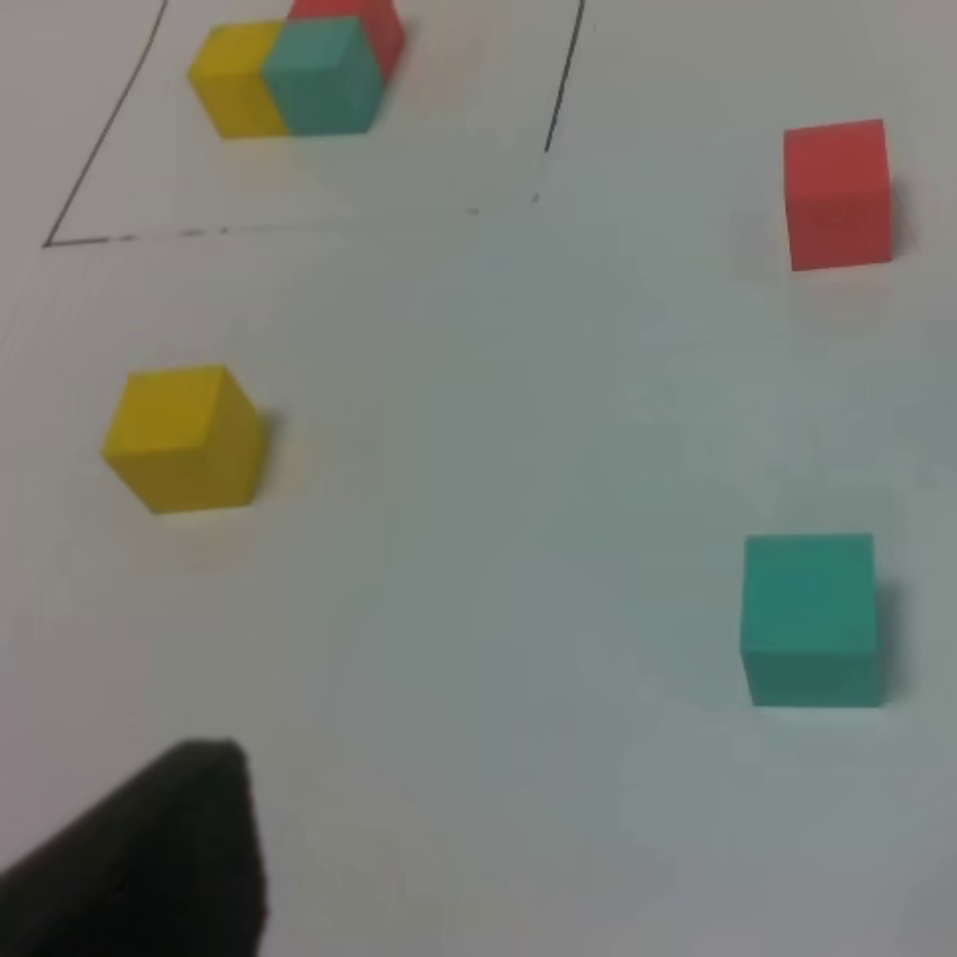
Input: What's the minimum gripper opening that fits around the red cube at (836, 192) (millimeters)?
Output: about 40 millimeters
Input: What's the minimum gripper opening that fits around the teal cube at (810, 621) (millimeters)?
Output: about 40 millimeters
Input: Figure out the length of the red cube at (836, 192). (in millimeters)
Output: about 56 millimeters
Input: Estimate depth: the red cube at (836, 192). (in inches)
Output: about 18.3 inches
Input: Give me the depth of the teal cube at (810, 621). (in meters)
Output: about 0.363 meters
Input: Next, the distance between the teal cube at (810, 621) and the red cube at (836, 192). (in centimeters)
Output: about 18.7 centimeters
